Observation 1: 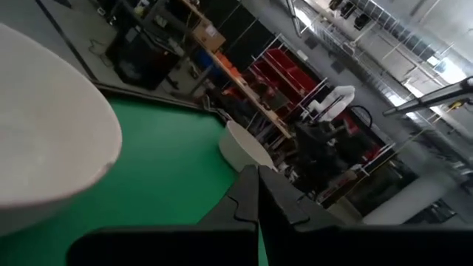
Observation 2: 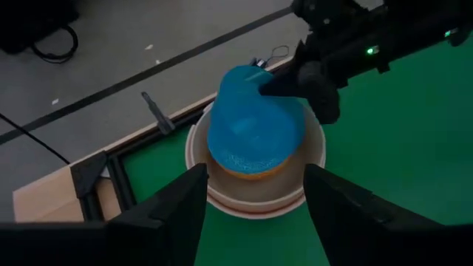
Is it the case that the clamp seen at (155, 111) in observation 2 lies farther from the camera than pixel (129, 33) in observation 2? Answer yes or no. no
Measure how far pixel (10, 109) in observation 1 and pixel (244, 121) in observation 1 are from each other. 3.34 metres
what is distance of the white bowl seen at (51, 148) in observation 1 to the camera 0.23 metres
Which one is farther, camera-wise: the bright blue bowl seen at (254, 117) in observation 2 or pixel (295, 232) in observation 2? pixel (295, 232) in observation 2
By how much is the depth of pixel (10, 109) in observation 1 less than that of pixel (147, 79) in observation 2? 1.39 metres
